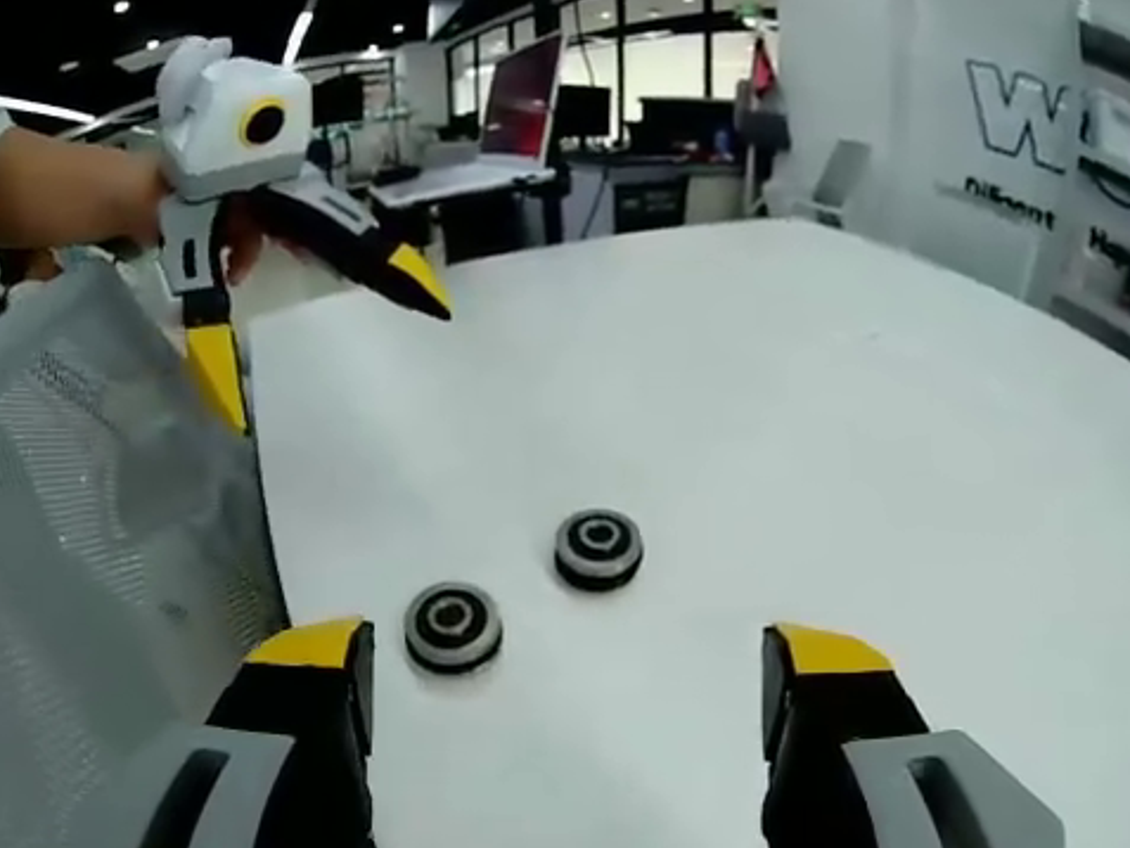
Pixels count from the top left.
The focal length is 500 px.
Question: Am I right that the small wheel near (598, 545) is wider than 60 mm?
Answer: No

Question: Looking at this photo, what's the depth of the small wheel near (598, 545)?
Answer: Approximately 228 mm

